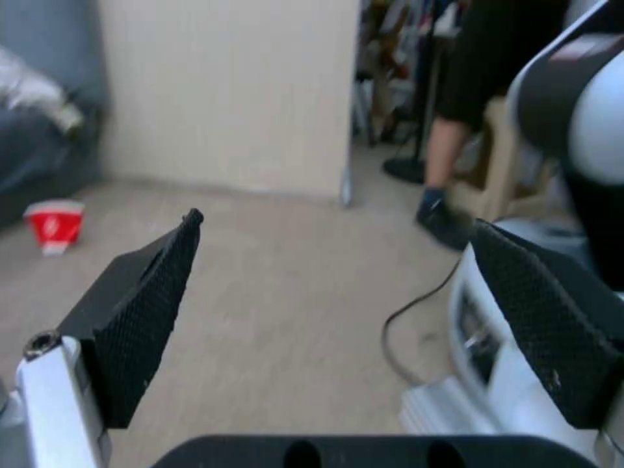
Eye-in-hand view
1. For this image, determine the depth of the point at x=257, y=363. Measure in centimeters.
69.4 centimeters
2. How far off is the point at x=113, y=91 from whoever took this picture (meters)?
1.410 meters
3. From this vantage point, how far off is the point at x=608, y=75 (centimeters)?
40.1 centimeters
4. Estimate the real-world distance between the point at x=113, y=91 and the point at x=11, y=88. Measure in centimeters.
35.9 centimeters
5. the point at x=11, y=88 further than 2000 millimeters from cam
no
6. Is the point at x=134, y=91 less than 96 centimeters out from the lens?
no
